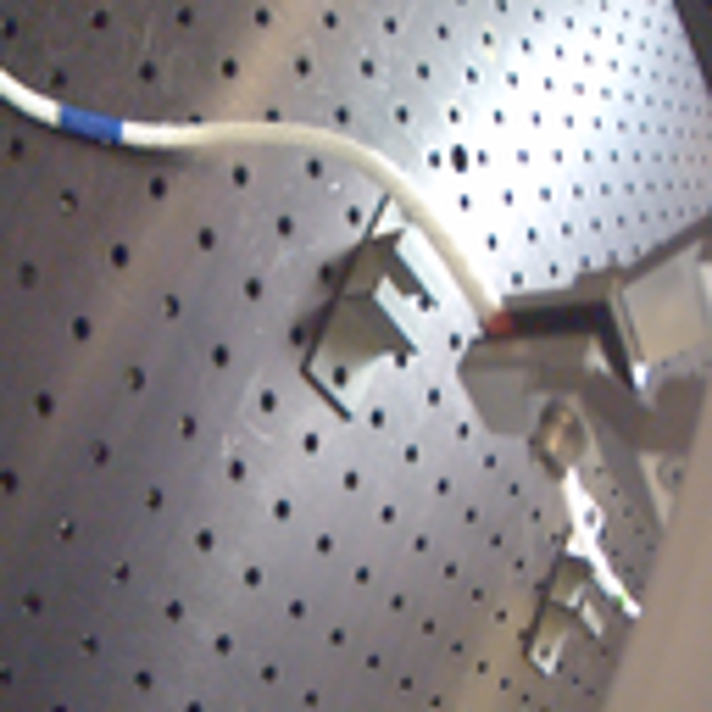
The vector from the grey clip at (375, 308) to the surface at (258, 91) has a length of 8.4 centimetres.
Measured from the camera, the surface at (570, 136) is 35.5 centimetres away.
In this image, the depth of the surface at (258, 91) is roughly 23.3 centimetres.
